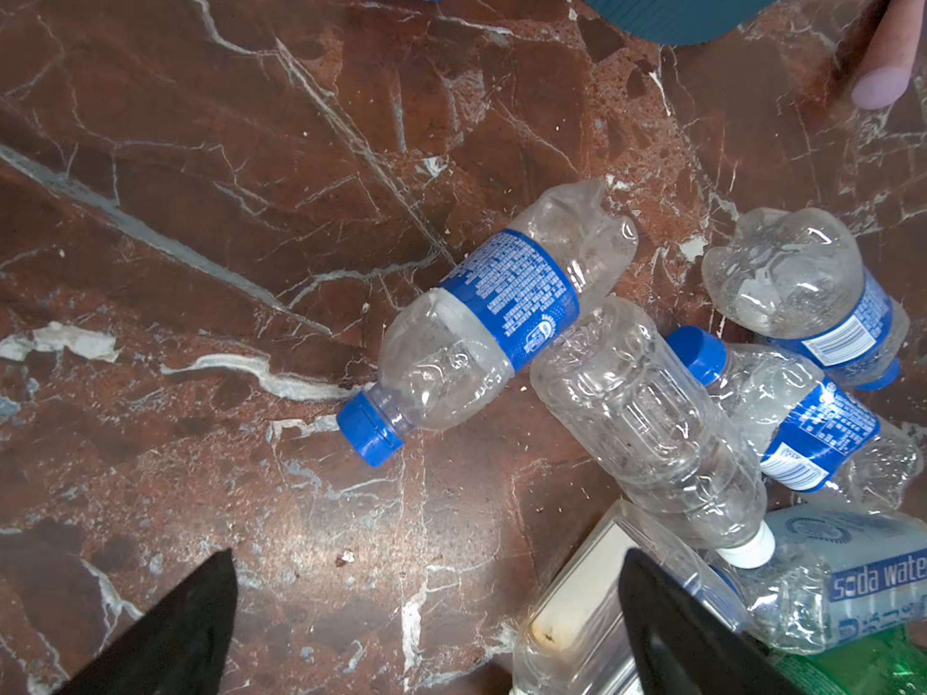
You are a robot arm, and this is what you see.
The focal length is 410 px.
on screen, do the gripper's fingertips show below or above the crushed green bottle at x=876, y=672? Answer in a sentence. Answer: The gripper's fingertips appear above the crushed green bottle at x=876, y=672 in the shot.
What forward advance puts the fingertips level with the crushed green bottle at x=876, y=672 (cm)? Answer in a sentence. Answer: The approach-axis offset between the TCP and the crushed green bottle at x=876, y=672 is 6.9 cm.
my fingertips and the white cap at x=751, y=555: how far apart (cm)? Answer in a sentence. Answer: The distance separating the white cap at x=751, y=555 from the fingertips is 22.6 cm.
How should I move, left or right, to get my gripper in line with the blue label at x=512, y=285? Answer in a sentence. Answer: The lateral correction needed for the blue label at x=512, y=285 is to the right.
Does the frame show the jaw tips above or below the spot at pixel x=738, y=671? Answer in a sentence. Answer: The jaw tips appear above the spot at pixel x=738, y=671 in the frame.
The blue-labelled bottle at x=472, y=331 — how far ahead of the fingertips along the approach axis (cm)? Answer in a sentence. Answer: Depth-wise, along the approach, the blue-labelled bottle at x=472, y=331 lies in front of the fingers by 9.1 cm.
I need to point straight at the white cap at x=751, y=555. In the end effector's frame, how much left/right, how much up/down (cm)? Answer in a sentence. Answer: To center the white cap at x=751, y=555 on the tool axis, the gripper moves 17.9 cm right and 10.9 cm down.
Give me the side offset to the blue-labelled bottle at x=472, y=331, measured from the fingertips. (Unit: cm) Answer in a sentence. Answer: Relative to the jaws, the side-to-side position of the blue-labelled bottle at x=472, y=331 is 2.0 cm right.
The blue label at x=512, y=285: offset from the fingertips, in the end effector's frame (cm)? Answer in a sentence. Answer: Measured from the fingertips in gripper coordinates, the blue label at x=512, y=285 lies 3.8 cm right, 3.1 cm up and 10.1 cm forward.
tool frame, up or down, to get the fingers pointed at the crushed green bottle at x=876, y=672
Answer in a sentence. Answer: In the tool frame, the vertical direction toward the crushed green bottle at x=876, y=672 is down.
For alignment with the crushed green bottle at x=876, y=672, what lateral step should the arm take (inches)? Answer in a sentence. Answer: Measured sideways from the fingers, the position of the crushed green bottle at x=876, y=672 is 10.5 in right.
